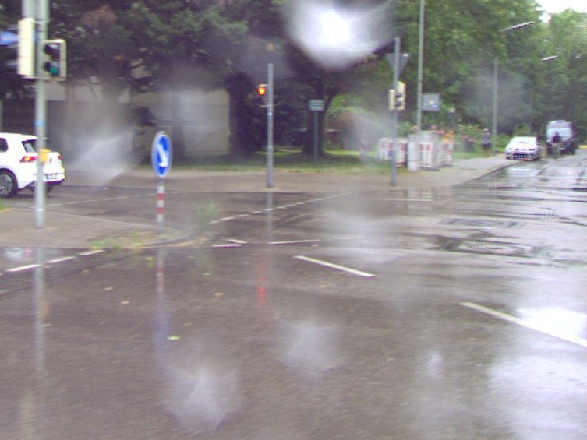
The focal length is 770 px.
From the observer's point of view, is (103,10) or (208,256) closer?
(208,256)

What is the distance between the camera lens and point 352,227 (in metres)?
12.7

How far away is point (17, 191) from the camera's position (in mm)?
16694

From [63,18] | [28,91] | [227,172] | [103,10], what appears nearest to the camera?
[103,10]

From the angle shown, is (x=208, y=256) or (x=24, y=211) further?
(x=24, y=211)

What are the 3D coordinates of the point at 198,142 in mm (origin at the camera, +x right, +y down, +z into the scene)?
(-5337, -4182, 43110)

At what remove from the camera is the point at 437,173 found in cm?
2879

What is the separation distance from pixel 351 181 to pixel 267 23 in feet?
24.7

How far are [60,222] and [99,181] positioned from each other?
9.68 meters

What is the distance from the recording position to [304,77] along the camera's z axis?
97.3ft

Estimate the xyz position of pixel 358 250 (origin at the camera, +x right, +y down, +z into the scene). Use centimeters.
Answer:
(80, 36, 1030)

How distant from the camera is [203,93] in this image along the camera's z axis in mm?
42989

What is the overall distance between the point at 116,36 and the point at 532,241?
56.4ft

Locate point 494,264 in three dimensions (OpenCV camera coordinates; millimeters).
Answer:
(2248, 461, 9413)

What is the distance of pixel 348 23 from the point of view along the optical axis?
96.1 ft

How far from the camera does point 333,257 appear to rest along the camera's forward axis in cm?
981

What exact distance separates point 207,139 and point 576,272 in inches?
1404

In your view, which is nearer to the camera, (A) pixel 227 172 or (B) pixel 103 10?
(B) pixel 103 10

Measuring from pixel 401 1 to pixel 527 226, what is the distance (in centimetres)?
2172

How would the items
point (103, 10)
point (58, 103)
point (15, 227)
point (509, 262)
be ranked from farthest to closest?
point (58, 103), point (103, 10), point (15, 227), point (509, 262)

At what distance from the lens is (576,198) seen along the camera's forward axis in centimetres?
1975

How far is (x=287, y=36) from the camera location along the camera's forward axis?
27.5m

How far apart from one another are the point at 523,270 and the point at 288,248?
9.50 ft
